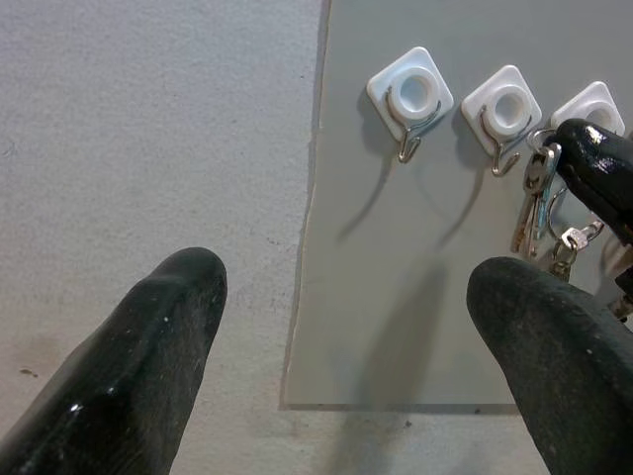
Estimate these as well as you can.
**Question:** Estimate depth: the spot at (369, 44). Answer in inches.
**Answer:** Maybe 9.2 in.

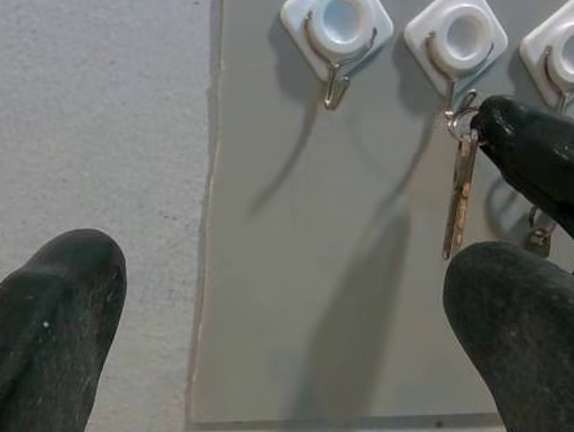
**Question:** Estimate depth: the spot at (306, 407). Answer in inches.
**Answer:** Maybe 11.5 in.

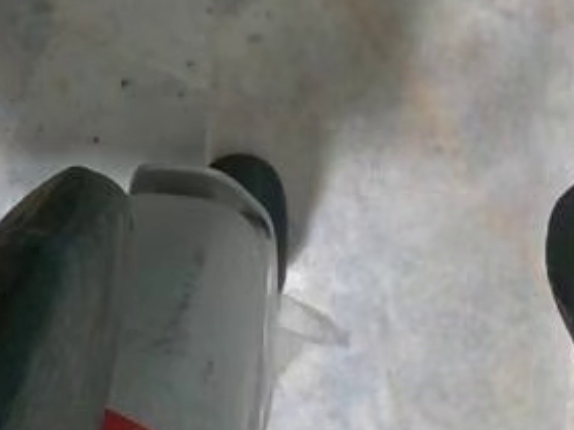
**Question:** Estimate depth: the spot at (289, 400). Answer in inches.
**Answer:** Maybe 25.4 in.

